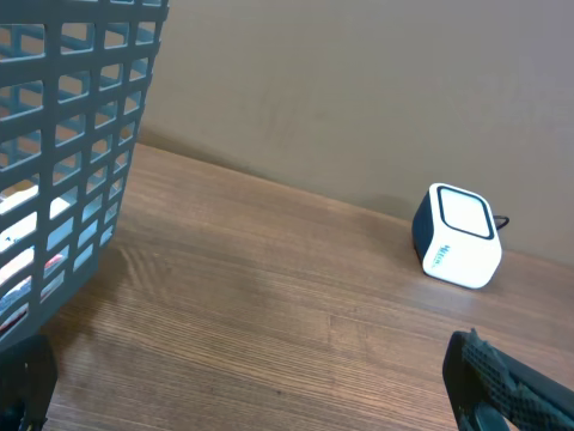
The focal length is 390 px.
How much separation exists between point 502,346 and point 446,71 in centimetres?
36.2

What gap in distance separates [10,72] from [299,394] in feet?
0.912

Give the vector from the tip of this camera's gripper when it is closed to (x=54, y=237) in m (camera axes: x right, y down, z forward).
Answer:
(-0.139, -0.020, 0.139)

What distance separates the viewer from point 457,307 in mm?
480

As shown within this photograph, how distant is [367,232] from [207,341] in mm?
329

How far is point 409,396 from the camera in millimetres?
336

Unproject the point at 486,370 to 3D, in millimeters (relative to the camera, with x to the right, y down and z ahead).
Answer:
(41, 32, 83)

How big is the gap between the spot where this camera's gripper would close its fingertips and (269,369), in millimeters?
235

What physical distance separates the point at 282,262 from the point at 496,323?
261mm

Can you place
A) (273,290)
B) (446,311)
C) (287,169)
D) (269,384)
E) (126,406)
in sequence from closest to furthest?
(126,406)
(269,384)
(273,290)
(446,311)
(287,169)

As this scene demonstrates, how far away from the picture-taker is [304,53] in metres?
0.553

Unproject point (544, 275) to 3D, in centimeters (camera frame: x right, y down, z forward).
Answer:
(39.5, 9.3, 63.1)

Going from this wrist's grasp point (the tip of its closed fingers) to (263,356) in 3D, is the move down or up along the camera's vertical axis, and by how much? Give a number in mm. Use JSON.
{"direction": "down", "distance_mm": 83}

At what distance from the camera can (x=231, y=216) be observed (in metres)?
0.501

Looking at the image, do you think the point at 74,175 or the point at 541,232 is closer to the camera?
the point at 74,175

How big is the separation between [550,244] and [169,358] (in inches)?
25.82

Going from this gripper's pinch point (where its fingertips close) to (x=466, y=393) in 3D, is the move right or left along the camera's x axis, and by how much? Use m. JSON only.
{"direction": "right", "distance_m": 0.050}

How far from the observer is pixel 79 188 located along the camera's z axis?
237mm

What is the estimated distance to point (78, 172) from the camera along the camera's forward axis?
22.9 cm

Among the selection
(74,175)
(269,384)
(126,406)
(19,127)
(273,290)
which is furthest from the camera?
(273,290)

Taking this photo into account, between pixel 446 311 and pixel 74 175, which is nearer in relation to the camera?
pixel 74 175

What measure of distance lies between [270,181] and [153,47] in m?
0.408

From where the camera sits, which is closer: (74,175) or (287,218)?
(74,175)

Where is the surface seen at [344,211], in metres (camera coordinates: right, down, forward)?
(0.088, -0.007, 0.617)

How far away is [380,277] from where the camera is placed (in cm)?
48.5

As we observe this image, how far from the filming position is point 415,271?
20.58 inches

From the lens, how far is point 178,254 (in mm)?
400
